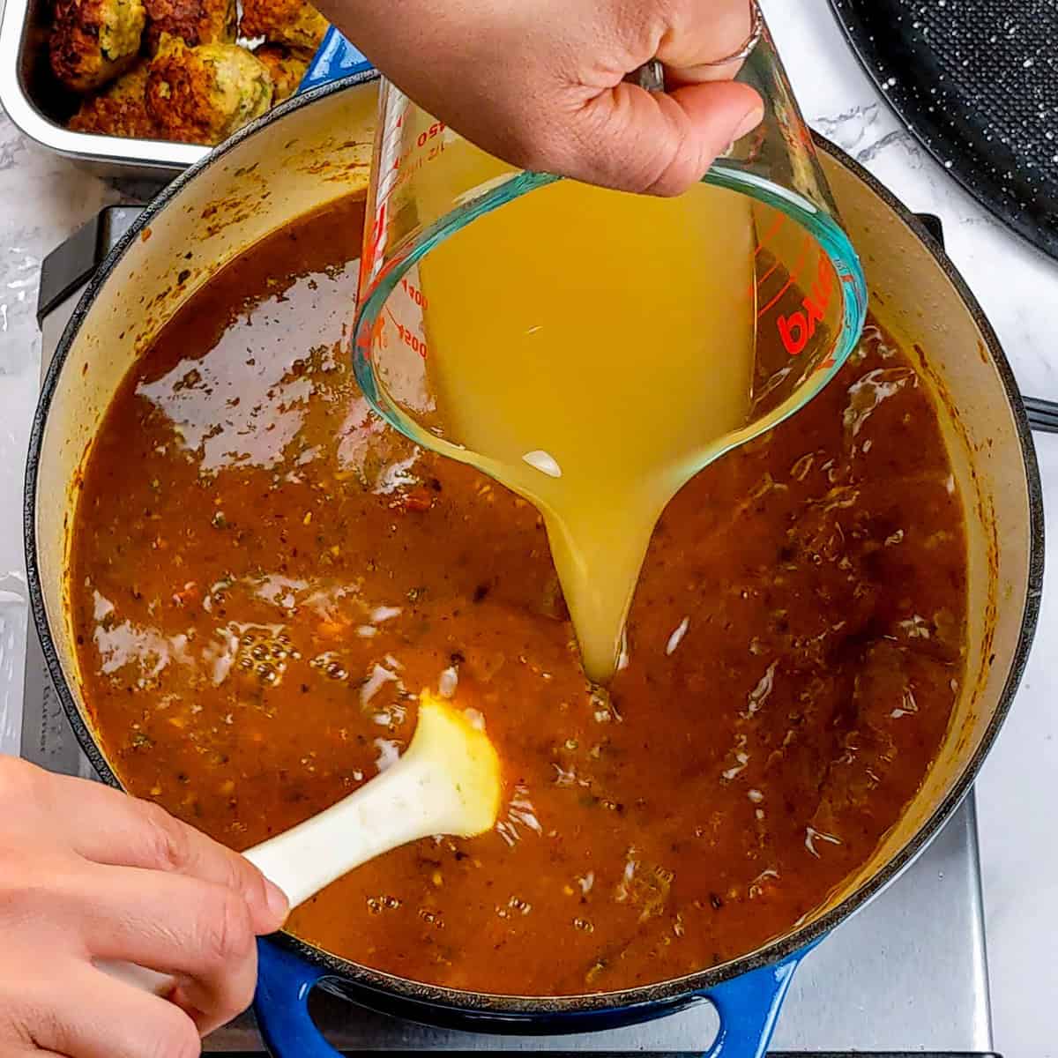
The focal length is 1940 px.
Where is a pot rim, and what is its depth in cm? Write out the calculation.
Location: (615, 996)
Opposite edges: (31, 434), (964, 789)
Apparent size = √((964 − 31)² + (789 − 434)²) = 998 px
Physical size ≈ 28.3 cm
Distance = focal length × physical size ÷ apparent size = 1940 × 28.3 ÷ 998 = 55.0 cm
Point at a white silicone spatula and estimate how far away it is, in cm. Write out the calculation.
Location: (379, 815)
Opposite edges: (125, 979), (490, 745)
Apparent size = √((490 − 125)² + (979 − 745)²) = 434 px
Physical size ≈ 13.1 cm
Distance = focal length × physical size ÷ apparent size = 1940 × 13.1 ÷ 434 = 58.6 cm
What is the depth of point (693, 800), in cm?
60.6
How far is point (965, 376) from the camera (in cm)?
63.2
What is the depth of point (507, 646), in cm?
62.4
